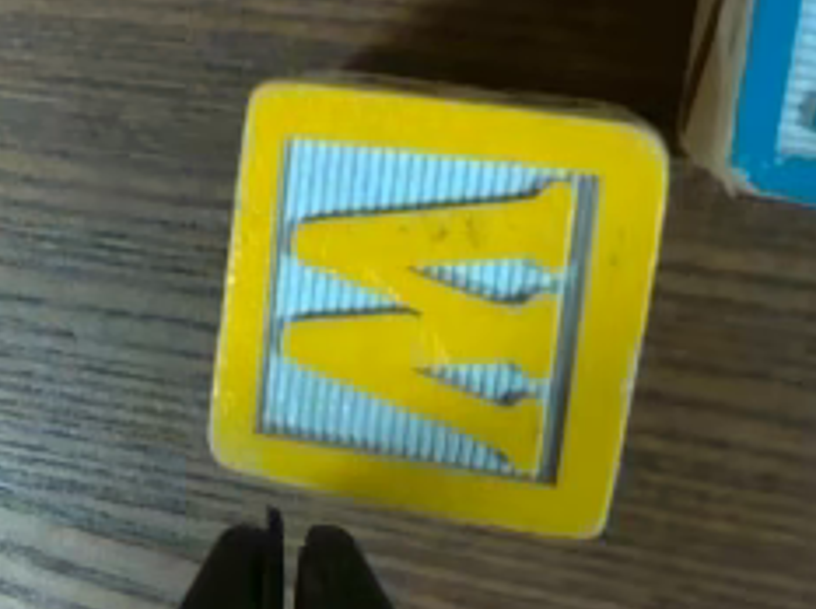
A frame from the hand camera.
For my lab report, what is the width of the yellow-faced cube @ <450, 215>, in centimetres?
about 2.9 centimetres
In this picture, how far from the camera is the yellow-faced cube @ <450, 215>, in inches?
about 3.1 inches
